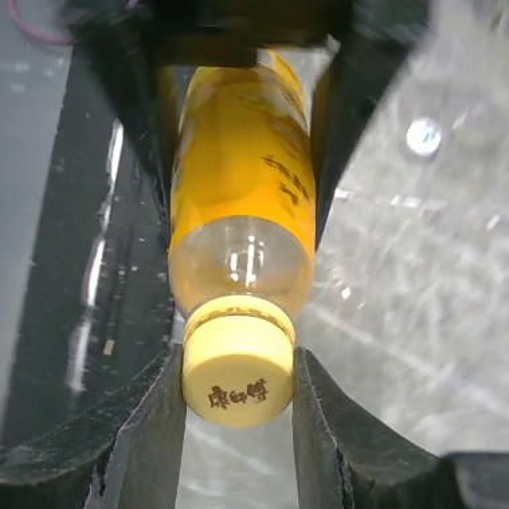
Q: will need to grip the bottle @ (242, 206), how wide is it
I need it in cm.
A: Looks like 4.6 cm.
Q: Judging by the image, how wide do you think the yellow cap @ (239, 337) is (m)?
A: Looks like 0.027 m.
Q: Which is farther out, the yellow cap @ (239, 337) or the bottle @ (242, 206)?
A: the bottle
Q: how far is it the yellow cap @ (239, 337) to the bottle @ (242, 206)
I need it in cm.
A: Close to 4.9 cm.
